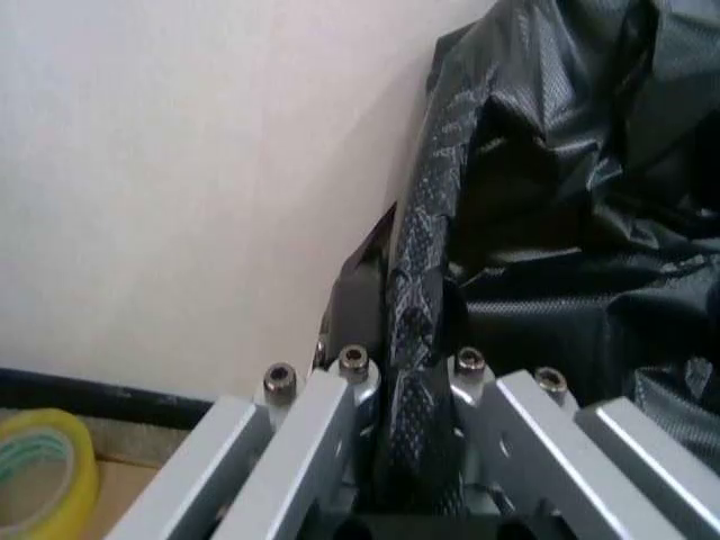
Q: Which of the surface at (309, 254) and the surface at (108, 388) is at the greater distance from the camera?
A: the surface at (108, 388)
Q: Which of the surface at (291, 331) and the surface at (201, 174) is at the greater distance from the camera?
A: the surface at (291, 331)
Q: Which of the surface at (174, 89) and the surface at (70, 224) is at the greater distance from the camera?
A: the surface at (70, 224)
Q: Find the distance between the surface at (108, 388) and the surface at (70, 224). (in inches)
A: Straight line: 8.0 inches.
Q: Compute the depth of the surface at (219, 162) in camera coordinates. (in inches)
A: 14.2 inches, roughly.
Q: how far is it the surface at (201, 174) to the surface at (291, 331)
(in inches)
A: That's roughly 7.2 inches.
